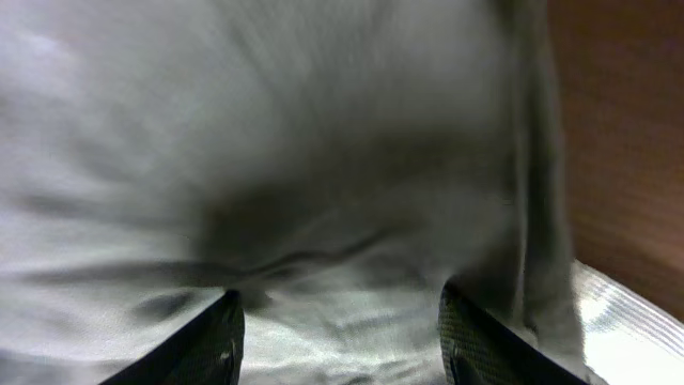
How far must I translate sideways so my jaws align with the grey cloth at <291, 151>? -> left: 0.013 m
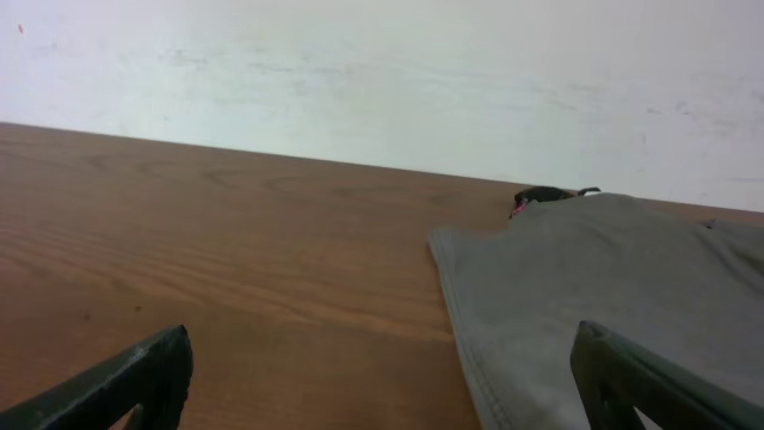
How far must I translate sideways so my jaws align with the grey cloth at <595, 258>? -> right: 0.227 m
